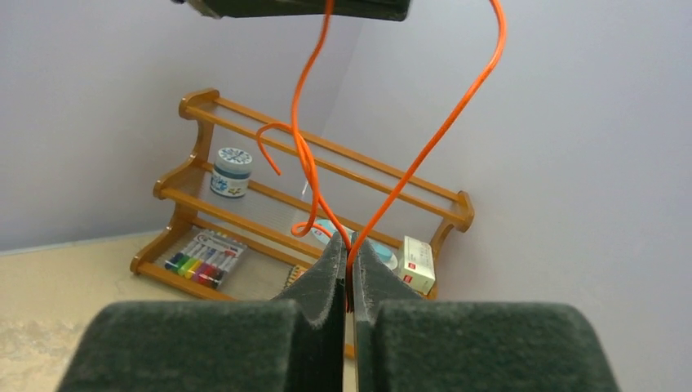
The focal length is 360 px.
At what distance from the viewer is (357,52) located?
80.7cm

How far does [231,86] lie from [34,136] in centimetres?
31.7

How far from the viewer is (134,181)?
26.32 inches

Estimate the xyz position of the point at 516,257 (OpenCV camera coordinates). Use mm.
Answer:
(277, 94, 594)

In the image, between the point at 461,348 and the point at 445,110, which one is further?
the point at 445,110

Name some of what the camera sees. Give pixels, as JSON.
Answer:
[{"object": "orange cable", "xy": [414, 166]}]

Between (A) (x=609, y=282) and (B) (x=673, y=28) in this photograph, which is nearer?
(B) (x=673, y=28)

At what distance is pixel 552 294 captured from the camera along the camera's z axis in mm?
561

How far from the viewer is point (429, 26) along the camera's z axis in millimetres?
672

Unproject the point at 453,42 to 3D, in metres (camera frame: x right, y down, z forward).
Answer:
(0.183, -0.290, 0.640)

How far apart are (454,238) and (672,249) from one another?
0.311 meters

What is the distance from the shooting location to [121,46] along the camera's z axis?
1.756 feet

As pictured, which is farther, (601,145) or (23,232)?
(23,232)

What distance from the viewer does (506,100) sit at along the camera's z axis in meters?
0.582

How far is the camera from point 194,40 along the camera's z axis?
596mm

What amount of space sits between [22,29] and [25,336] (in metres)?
0.404

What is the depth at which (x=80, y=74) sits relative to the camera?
52.4cm
